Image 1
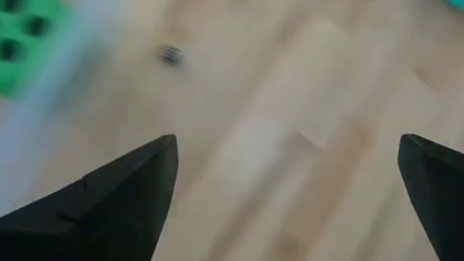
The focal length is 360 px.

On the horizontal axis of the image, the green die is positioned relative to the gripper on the left.
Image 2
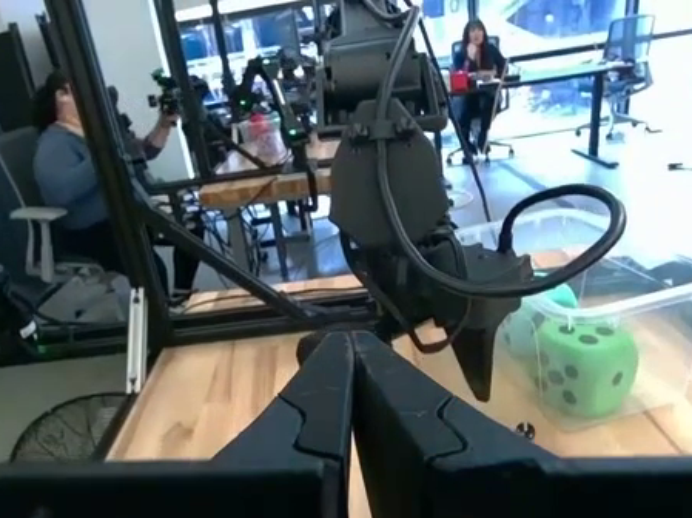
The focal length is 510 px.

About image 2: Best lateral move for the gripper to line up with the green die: right.
